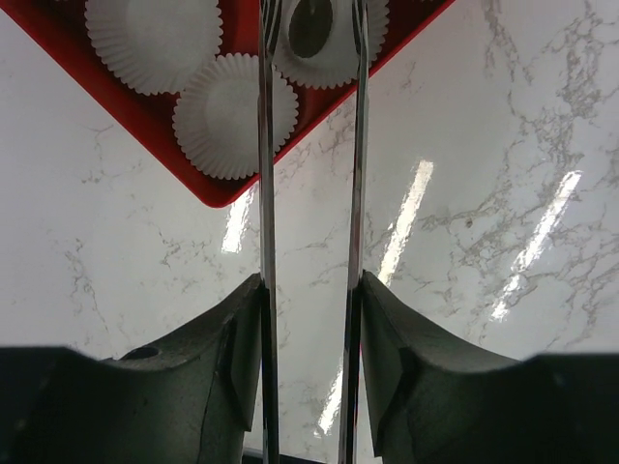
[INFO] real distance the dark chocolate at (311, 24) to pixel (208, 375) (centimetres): 21.7
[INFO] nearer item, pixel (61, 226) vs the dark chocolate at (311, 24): dark chocolate at (311, 24)
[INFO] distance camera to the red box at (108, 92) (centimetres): 21.4
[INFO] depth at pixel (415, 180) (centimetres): 28.0
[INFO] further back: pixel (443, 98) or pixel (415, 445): pixel (443, 98)
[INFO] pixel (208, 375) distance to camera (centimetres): 6.8
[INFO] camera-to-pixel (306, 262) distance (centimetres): 30.8
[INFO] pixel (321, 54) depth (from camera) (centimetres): 23.0
